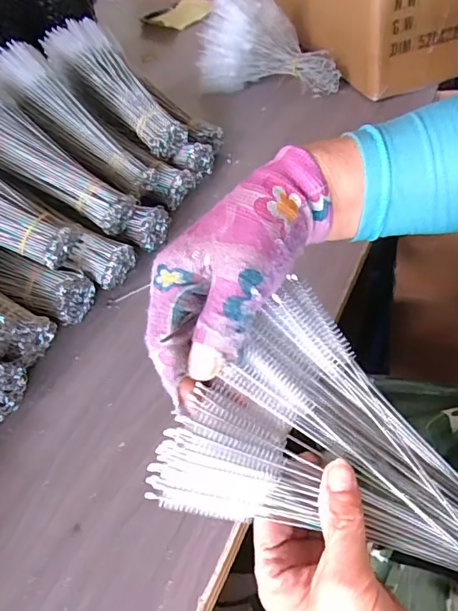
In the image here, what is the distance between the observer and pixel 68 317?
0.463m

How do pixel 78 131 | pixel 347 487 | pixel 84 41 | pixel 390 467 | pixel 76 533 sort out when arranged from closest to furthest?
pixel 347 487 < pixel 390 467 < pixel 76 533 < pixel 78 131 < pixel 84 41

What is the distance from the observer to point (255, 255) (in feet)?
0.760

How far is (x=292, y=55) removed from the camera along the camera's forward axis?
738 mm

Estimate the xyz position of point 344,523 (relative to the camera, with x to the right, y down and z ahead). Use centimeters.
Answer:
(5.7, 10.7, 23.4)

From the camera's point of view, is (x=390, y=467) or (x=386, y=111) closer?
(x=390, y=467)

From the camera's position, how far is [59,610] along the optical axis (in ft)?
1.019

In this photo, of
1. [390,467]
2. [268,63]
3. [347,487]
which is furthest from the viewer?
[268,63]

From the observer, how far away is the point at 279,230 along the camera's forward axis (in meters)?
0.242

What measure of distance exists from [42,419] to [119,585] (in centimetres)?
15.3

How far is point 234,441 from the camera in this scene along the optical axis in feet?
0.792

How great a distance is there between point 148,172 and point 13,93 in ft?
0.591

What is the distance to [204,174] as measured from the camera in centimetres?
62.7

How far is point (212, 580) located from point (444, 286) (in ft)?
1.511

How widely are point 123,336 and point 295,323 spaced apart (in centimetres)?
23.7

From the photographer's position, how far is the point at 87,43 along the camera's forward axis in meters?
0.642

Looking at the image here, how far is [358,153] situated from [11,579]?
1.152 feet

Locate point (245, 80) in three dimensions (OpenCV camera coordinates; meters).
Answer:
(0.027, -0.360, 0.768)

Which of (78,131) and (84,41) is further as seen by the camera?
(84,41)

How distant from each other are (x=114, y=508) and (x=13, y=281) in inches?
9.80

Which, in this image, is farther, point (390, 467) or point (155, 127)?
point (155, 127)

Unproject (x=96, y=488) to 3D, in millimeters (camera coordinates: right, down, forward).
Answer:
(-99, 137, 363)

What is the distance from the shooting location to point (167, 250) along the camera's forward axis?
0.835 ft
